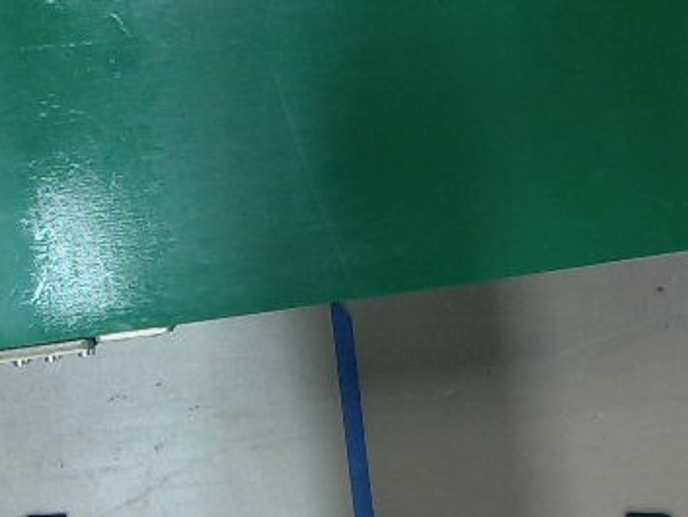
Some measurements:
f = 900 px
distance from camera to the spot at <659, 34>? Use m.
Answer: Around 0.384 m.
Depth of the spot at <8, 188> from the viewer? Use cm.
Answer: Roughly 37.3 cm.
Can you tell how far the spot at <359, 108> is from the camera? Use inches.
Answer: Somewhere near 14.9 in.
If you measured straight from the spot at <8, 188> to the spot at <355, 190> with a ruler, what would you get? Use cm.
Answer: Roughly 14.7 cm in a straight line.
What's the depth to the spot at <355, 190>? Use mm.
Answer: 384 mm or so.
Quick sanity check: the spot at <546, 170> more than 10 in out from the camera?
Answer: yes
